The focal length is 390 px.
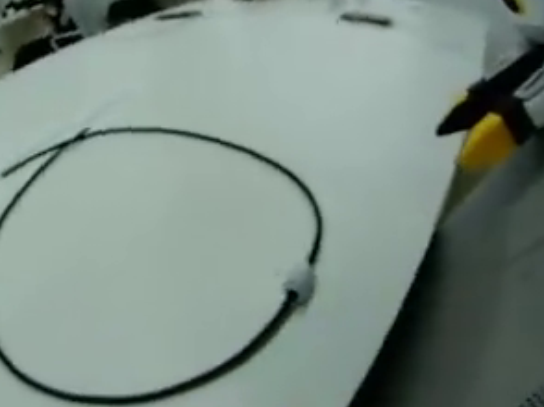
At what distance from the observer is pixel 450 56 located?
871 mm

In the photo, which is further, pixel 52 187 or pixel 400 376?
pixel 52 187

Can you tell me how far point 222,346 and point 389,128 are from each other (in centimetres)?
40.4

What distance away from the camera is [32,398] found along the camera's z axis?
23.3cm

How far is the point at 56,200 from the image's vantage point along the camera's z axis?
42.7cm

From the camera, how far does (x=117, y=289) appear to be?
0.322 m

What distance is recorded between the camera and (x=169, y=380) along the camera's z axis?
0.257 meters

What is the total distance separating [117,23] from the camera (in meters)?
1.427

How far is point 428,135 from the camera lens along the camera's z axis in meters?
0.537

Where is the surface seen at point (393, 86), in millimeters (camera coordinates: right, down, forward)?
(229, -218, 681)

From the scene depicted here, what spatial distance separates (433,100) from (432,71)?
17.4 centimetres

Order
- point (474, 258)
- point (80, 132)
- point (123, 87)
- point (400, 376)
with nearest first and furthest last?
point (400, 376) → point (474, 258) → point (80, 132) → point (123, 87)

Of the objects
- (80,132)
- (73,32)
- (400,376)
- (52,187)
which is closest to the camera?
(400,376)

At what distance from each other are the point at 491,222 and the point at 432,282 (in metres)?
0.078

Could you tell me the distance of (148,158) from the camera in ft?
1.618

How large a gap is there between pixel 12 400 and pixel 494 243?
406 mm

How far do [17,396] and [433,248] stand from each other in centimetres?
40.5

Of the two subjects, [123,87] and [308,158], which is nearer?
[308,158]

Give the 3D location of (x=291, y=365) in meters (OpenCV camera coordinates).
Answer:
(0.017, 0.117, 0.270)

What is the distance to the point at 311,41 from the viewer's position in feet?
2.966

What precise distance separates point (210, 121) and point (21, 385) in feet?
1.427

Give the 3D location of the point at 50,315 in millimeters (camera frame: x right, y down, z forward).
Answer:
(-194, 98, 297)

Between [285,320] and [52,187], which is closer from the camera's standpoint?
[285,320]
